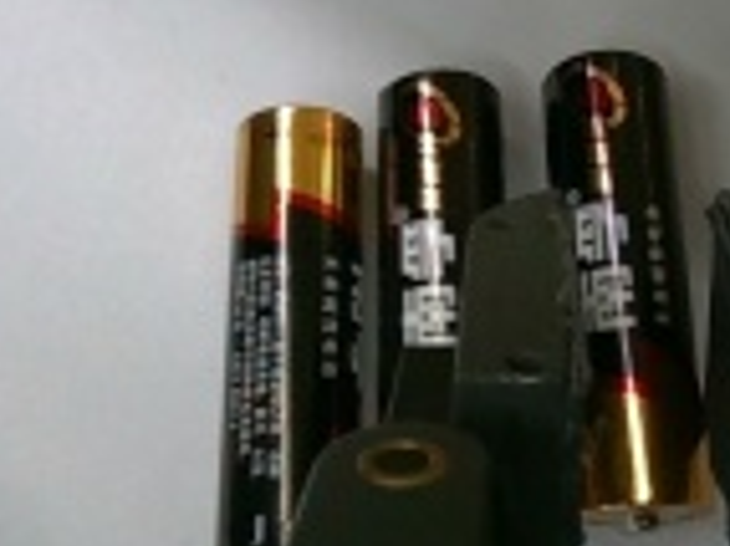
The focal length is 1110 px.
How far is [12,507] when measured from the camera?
126mm

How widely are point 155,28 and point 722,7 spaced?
7.1 centimetres

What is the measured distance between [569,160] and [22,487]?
0.227 ft

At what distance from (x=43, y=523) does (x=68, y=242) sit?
0.105 ft

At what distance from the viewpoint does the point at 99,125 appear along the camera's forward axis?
14.2 cm

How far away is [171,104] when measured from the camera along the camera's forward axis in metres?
0.141

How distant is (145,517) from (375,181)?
0.043 m

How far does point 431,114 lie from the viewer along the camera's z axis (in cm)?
11.6

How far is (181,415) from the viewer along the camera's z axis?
4.96 inches

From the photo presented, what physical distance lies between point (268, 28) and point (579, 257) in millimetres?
63

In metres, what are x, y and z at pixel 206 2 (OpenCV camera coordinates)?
(-0.020, -0.035, 0.145)

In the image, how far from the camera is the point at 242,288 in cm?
11.7

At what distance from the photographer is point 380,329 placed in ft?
0.377

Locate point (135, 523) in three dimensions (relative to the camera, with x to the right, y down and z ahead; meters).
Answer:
(-0.023, 0.026, 0.123)

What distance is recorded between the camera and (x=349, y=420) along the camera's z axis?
11.3 centimetres

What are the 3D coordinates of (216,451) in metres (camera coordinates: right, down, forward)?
(-0.015, 0.019, 0.123)

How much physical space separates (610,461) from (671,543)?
0.021 m

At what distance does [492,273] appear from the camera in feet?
0.276
